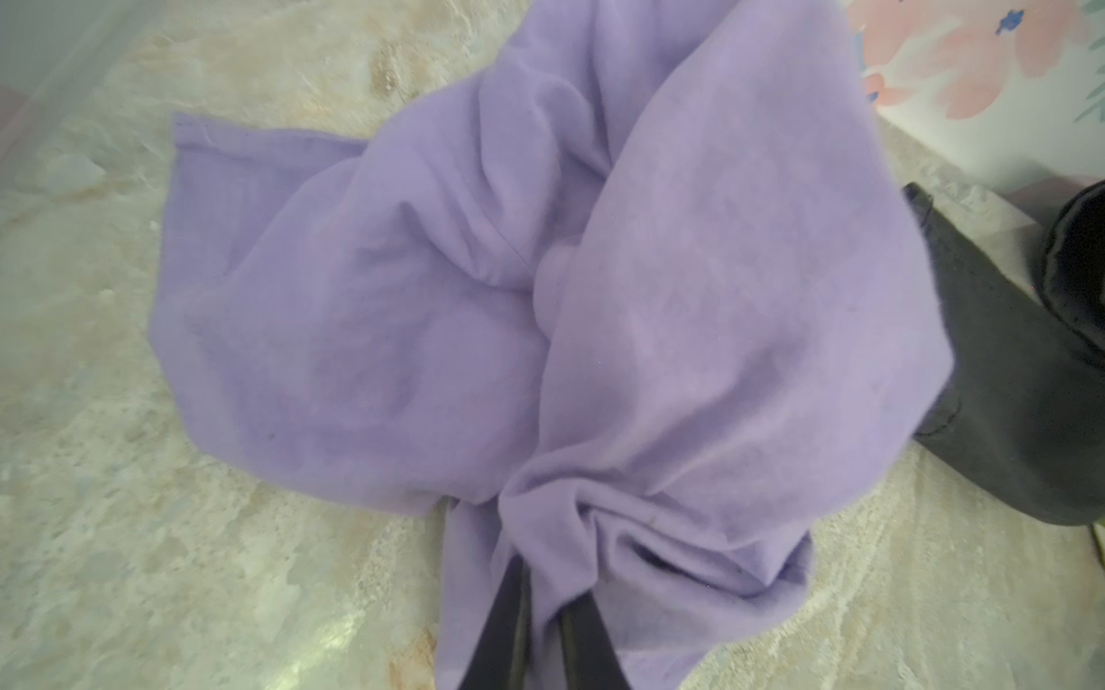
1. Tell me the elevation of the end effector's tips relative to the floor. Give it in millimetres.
approx. 70 millimeters
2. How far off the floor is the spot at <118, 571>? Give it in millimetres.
approx. 0 millimeters
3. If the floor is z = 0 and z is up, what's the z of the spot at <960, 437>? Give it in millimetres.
approx. 33 millimeters
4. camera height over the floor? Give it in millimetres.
approx. 169 millimeters
